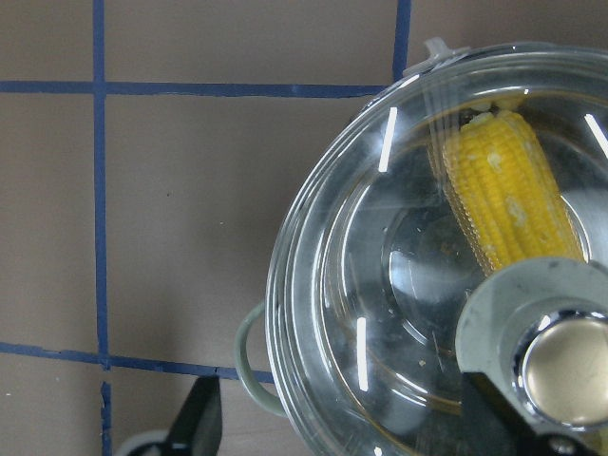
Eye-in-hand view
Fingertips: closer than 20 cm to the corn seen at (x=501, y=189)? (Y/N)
Y
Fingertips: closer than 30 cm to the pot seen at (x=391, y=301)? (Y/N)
Y
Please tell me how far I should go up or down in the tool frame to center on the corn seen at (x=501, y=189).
6.9 cm up
